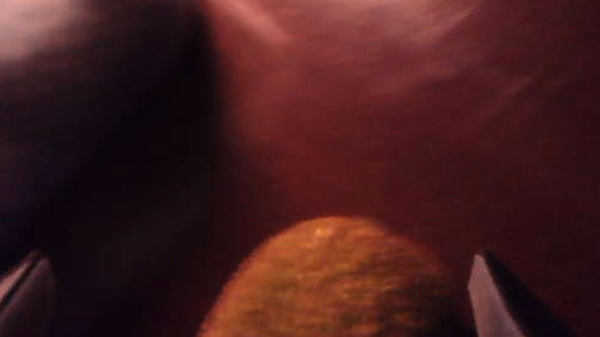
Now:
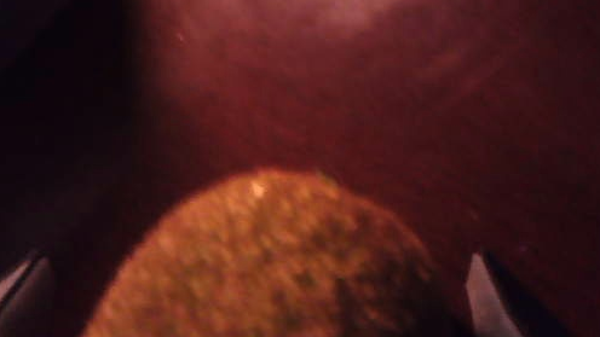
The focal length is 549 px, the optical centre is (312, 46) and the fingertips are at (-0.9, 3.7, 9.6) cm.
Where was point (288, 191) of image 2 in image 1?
[343, 232]
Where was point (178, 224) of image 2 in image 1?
[263, 257]
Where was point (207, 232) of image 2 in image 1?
[285, 262]
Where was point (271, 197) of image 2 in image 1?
[330, 237]
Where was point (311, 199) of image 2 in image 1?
[359, 238]
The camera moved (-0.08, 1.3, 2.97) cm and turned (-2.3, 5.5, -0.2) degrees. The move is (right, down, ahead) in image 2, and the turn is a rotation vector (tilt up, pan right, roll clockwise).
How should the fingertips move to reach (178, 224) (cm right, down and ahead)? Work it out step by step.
In image 1: (263, 257)
Lens distortion: small
Without the rotation = (263, 257) rotated by (2.3, -5.5, 0.2) degrees = (210, 234)
Parallax in x = 210 − 178 = 32 px
Pixels from centre = 210 − 312 = -102 px
Depth = (focal length × move right − pixels from centre × move ahead) ÷ parallax = (549 × (-0.08) − (-102) × 2.97) ÷ 32 = (-43.92 − (-302.94)) ÷ 32 = 259.02 ÷ 32 = 8.1 cm
Right of the camera = (x − centre x) × depth ÷ focal length = (178 − 312) × 8.1 ÷ 549 = -2.0 cm
Down from the camera = (y − centre y) × depth ÷ focal length = (224 − 46) × 8.1 ÷ 549 = 2.6 cm
From the fingertips = (right, down, depth) − fingertips = (-2.0, 2.6, 8.1) − (-0.9, 3.7, 9.6) = (-1.1, -1.1, -1.5) cm
If I closed now, would that point be between the fingertips? maybe
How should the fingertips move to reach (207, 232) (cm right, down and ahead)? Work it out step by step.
In image 1: (285, 262)
Lens distortion: small
Without the rotation = (285, 262) rotated by (2.3, -5.5, 0.2) degrees = (232, 239)
Parallax in x = 232 − 207 = 25 px
Pixels from centre = 232 − 312 = -80 px
Depth = (focal length × move right − pixels from centre × move ahead) ÷ parallax = (549 × (-0.08) − (-80) × 2.97) ÷ 25 = (-43.92 − (-237.6)) ÷ 25 = 193.68 ÷ 25 = 7.7 cm
Right of the camera = (x − centre x) × depth ÷ focal length = (207 − 312) × 7.7 ÷ 549 = -1.5 cm
Down from the camera = (y − centre y) × depth ÷ focal length = (232 − 46) × 7.7 ÷ 549 = 2.6 cm
From the fingertips = (right, down, depth) − fingertips = (-1.5, 2.6, 7.7) − (-0.9, 3.7, 9.6) = (-0.6, -1.1, -1.9) cm
If I closed now, would that point be between the fingertips? no
